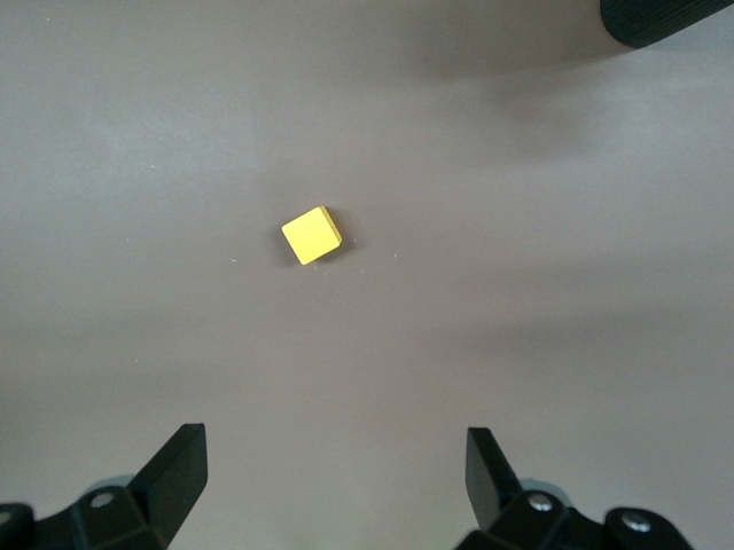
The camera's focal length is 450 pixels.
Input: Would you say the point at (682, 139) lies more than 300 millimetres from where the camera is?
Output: yes
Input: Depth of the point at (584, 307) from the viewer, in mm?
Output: 558 millimetres
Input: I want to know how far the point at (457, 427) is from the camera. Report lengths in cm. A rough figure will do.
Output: 59 centimetres
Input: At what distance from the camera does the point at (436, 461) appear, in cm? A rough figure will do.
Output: 60 centimetres
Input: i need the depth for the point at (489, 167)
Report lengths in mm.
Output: 523 millimetres
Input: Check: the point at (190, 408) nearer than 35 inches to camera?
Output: yes
